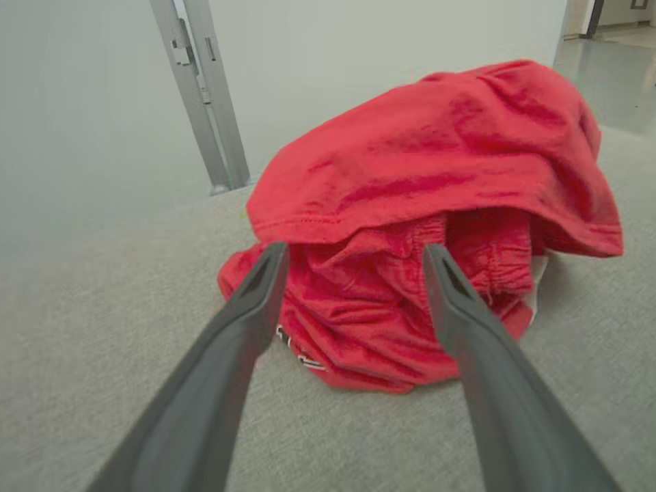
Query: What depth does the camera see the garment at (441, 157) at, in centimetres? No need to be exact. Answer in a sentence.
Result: That's 17cm.
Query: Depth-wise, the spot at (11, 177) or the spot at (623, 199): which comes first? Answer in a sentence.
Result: I'd say the spot at (623, 199).
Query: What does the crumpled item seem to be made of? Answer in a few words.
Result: Soft woven fabric
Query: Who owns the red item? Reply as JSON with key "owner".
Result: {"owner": "can't tell from the photo"}
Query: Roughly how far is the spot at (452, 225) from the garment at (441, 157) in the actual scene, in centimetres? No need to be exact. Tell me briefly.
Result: Estimated: 4cm.
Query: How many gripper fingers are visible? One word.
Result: Two
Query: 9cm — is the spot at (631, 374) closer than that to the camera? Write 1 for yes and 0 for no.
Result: 0
